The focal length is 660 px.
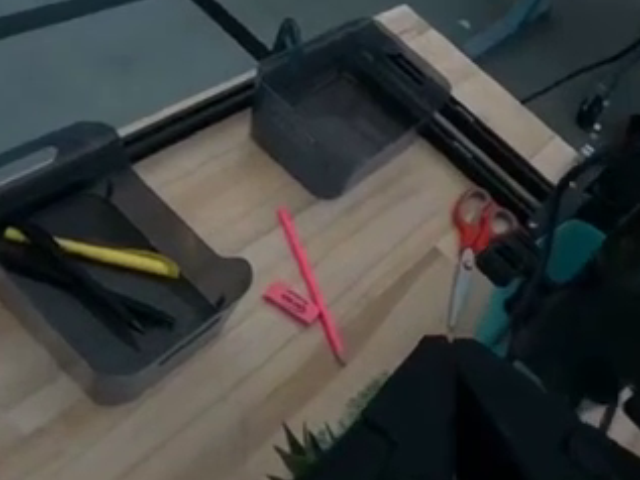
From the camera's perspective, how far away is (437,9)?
8.286ft

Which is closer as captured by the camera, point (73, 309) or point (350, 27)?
point (73, 309)

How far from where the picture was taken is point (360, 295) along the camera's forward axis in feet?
2.05

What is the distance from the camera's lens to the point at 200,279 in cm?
57.0

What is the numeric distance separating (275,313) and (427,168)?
27.4 cm

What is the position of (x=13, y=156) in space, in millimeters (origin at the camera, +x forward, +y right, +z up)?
(522, -229, 63)

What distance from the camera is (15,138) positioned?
63.87 inches

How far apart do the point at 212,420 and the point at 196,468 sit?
3.9 centimetres

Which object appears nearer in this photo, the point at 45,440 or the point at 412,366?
the point at 412,366

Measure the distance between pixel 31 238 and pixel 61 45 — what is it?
1.45 m

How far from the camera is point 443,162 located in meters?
0.77

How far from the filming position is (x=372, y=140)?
746mm

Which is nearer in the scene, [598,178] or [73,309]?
[73,309]

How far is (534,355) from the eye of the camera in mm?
411

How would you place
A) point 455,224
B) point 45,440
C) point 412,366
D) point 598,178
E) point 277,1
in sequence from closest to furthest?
point 412,366 < point 45,440 < point 598,178 < point 455,224 < point 277,1

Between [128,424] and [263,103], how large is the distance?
1.076ft

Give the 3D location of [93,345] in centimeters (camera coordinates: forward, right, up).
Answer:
(52.9, -17.4, -8.3)

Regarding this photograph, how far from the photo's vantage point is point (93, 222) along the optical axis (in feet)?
1.93

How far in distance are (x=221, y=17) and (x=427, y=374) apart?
2162 mm

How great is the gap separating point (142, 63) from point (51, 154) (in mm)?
1433

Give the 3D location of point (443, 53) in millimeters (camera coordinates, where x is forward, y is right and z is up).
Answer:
(886, 170, 255)

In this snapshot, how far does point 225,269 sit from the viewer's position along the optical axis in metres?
0.53

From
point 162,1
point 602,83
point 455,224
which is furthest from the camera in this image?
point 602,83
